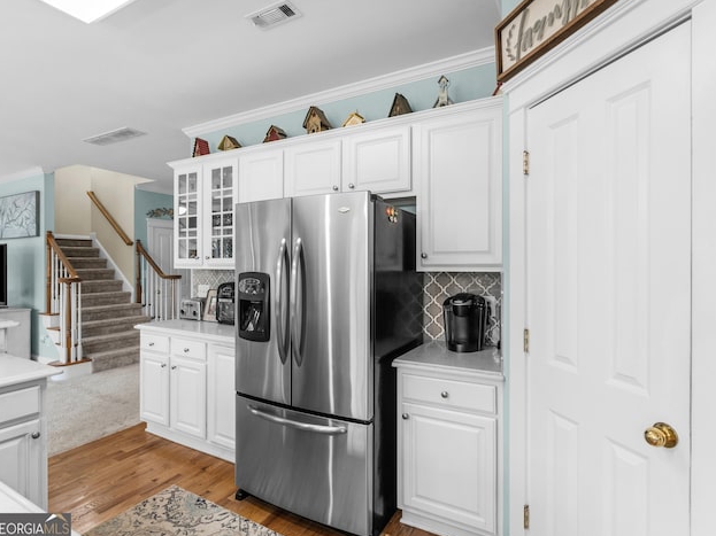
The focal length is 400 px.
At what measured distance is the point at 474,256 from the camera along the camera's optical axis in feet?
7.47

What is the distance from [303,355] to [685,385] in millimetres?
1578

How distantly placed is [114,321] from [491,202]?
5750mm

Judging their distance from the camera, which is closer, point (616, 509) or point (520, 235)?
point (616, 509)

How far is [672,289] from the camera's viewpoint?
1107mm

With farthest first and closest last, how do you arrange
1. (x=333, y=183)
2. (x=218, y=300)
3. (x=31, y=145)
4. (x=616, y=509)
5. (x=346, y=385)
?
(x=31, y=145)
(x=218, y=300)
(x=333, y=183)
(x=346, y=385)
(x=616, y=509)

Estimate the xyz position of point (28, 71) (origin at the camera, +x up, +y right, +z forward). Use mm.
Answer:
(1306, -2191, 2653)

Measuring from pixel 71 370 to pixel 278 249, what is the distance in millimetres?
4306

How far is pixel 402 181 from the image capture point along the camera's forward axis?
247 centimetres

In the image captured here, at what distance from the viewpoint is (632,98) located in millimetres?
1211

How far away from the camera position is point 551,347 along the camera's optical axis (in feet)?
5.07

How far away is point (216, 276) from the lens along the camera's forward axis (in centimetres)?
375

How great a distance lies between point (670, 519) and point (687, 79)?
1.18 m

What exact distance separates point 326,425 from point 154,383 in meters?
1.88

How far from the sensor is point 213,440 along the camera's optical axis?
288cm

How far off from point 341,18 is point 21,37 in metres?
1.82

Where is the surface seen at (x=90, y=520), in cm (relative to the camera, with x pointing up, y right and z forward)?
(-138, -147, 221)

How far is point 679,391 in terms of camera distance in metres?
1.08

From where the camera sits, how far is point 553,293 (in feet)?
5.02

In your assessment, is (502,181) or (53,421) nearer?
(502,181)

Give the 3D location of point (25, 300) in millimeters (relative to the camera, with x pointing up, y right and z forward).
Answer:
(-459, -4757, 5745)

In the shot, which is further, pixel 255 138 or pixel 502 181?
pixel 255 138

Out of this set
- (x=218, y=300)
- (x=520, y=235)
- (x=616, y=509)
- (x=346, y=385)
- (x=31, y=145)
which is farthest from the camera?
(x=31, y=145)
